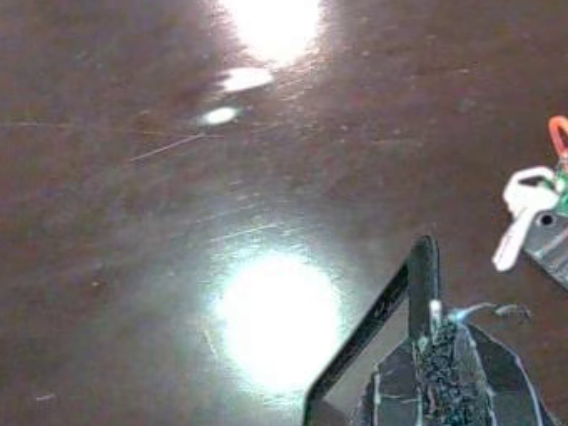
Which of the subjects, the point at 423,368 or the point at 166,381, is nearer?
the point at 423,368

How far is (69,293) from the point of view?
0.918 feet

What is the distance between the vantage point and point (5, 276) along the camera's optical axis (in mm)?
292

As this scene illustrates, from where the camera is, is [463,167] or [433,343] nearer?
[433,343]

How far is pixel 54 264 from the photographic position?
29.1 cm

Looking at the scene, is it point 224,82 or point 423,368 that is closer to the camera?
point 423,368

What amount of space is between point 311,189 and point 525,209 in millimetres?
89

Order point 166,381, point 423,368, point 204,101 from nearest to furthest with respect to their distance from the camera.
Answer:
point 423,368, point 166,381, point 204,101

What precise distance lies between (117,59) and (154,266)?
136 millimetres

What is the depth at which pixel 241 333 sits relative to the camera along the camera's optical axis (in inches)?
10.03

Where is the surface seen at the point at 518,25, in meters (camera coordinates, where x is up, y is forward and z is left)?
(0.092, 0.333, -0.116)

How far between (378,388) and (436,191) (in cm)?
20.0

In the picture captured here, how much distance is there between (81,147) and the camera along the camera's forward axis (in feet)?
1.089

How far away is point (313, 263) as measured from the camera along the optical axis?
269mm

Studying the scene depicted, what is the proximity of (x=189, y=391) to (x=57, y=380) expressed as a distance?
0.051 metres

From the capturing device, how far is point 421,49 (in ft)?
1.096

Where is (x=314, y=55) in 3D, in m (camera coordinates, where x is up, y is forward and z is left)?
(0.077, 0.345, -0.016)

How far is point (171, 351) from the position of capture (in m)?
0.255

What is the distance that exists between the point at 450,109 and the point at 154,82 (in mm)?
146

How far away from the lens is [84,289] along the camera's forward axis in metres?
0.280

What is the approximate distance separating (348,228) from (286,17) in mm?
143

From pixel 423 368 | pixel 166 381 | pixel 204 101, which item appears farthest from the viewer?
pixel 204 101

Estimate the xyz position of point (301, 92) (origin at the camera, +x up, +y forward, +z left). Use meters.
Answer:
(0.057, 0.329, -0.009)
